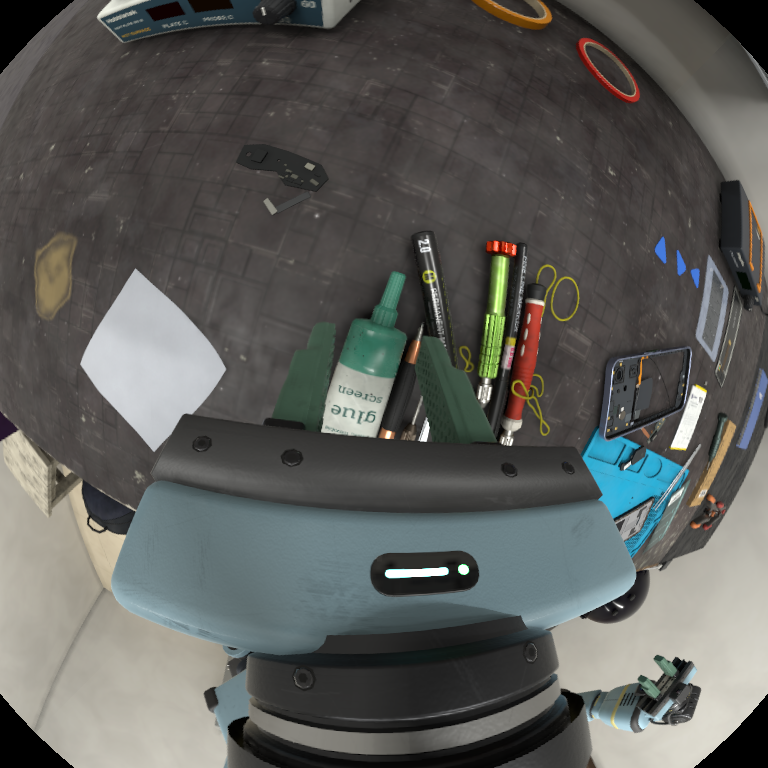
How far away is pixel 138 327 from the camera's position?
0.526 feet

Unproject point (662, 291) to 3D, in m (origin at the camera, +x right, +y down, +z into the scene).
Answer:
(0.282, -0.094, 0.196)

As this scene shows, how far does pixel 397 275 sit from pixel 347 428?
0.098 metres

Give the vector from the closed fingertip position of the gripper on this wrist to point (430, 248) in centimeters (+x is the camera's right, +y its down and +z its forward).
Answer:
(3.0, -5.8, 0.6)

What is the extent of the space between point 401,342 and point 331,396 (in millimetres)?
53

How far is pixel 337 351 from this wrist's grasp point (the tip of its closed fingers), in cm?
4.1

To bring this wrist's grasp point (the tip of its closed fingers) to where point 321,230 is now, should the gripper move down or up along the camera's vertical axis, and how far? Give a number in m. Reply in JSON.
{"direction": "up", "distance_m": 0.074}

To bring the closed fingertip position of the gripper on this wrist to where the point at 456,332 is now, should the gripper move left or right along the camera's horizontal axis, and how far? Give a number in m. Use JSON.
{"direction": "right", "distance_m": 0.051}

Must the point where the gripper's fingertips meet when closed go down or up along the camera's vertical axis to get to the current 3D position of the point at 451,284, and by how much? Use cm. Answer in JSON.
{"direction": "up", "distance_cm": 4.4}

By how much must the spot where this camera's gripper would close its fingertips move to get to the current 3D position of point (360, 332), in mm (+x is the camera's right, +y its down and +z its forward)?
(-9, -9, 10)

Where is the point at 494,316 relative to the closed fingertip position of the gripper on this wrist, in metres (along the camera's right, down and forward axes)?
(0.073, -0.023, 0.023)

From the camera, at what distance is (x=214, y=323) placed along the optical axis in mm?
169

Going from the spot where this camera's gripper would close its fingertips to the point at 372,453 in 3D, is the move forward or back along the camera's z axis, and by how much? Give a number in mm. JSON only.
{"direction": "back", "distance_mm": 88}

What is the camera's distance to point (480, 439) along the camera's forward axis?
0.092 metres

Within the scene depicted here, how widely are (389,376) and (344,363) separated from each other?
2.7cm

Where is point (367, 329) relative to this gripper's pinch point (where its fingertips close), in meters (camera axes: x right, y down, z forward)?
(-0.005, -0.010, 0.008)

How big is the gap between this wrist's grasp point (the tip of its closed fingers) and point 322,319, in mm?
47

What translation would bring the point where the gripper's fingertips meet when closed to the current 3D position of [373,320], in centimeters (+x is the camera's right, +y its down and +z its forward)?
(-0.2, -1.6, 1.2)

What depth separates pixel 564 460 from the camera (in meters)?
0.071

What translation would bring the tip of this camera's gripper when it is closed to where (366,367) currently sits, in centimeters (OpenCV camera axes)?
(-0.6, 1.0, 1.5)
